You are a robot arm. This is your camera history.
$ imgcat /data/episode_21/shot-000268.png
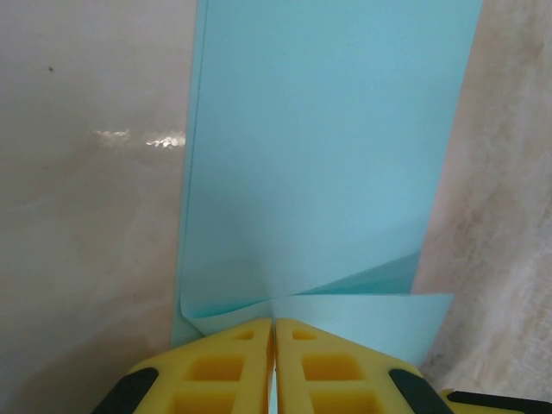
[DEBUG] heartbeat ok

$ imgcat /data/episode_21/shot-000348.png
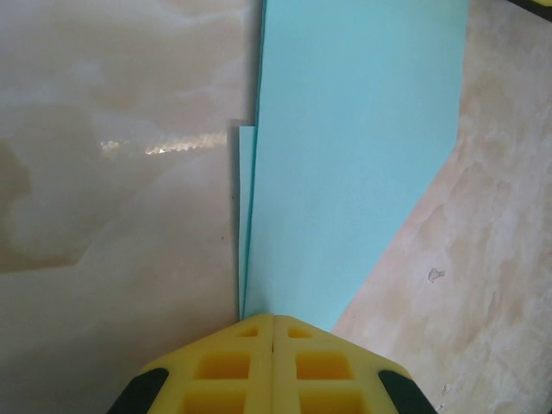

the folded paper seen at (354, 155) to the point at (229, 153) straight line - 43 mm
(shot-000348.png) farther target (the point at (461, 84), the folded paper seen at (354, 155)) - The point at (461, 84)
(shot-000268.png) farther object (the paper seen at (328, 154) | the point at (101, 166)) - The paper seen at (328, 154)
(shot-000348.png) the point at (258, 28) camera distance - 79 mm
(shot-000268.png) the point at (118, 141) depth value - 61 mm
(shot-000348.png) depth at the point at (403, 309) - 136 mm
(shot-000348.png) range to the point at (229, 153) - 80 mm
